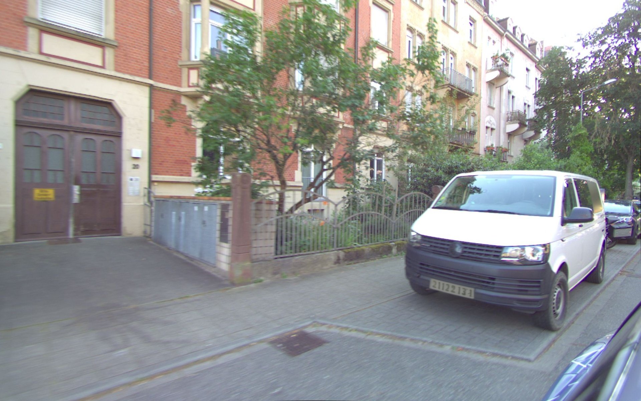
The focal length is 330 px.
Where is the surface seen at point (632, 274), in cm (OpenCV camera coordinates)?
(676, 159, 709)

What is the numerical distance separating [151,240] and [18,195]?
323 cm

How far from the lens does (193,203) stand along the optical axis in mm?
6861

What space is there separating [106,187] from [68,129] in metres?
1.71

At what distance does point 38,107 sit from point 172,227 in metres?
4.74

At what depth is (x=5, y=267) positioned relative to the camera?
18.5ft

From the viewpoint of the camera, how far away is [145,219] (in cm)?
975

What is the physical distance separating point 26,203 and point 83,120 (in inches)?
96.8

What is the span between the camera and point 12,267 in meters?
5.73

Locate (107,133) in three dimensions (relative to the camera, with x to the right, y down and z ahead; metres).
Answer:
(-5.91, -1.71, 9.38)

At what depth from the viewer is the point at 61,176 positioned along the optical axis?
8.73 metres

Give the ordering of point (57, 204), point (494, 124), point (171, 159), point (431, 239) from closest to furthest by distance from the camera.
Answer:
point (431, 239) < point (57, 204) < point (171, 159) < point (494, 124)

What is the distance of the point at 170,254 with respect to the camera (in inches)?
287

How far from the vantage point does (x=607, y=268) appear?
7.38m

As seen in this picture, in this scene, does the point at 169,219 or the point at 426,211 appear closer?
the point at 426,211

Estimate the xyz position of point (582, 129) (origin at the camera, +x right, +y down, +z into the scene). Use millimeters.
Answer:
(17244, -4163, 21490)

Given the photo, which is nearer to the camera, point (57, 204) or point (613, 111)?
point (57, 204)

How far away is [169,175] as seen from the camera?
1038 cm

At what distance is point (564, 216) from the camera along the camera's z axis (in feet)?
13.6

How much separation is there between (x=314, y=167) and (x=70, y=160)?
9136 millimetres

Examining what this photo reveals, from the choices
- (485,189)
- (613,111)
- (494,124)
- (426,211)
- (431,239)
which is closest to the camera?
(431,239)

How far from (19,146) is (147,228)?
351cm

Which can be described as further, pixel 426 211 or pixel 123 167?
pixel 123 167
